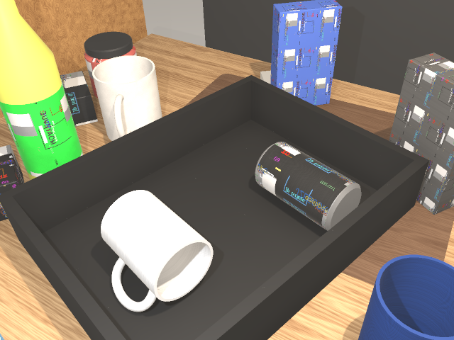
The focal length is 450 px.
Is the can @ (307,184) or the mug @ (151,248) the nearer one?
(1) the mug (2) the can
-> 1
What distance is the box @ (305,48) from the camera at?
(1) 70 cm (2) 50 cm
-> 1
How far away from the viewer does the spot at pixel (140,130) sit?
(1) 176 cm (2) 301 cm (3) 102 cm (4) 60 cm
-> 4
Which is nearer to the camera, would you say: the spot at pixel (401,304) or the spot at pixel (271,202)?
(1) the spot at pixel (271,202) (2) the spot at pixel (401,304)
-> 2
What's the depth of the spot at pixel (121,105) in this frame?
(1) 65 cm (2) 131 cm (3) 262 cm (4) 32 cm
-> 1
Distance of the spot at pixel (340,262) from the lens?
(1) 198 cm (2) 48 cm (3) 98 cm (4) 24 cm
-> 2
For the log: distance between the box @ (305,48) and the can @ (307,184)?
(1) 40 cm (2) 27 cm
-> 2
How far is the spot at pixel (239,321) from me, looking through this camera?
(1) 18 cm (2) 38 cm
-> 2
